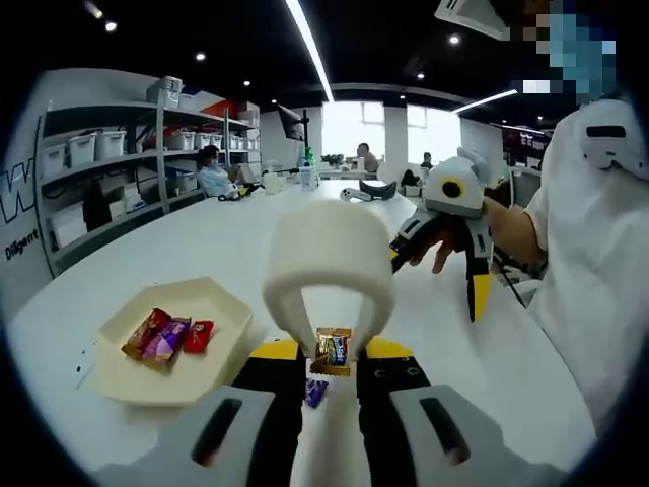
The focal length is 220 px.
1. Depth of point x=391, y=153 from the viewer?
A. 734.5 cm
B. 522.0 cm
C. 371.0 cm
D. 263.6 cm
B
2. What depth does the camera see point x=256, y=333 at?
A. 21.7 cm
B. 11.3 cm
A
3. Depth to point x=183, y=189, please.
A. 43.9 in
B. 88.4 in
B
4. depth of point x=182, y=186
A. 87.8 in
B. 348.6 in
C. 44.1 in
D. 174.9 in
A
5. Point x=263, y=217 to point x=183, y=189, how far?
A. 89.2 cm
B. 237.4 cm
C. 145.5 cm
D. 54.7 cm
B
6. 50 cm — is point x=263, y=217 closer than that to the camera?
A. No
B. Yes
A
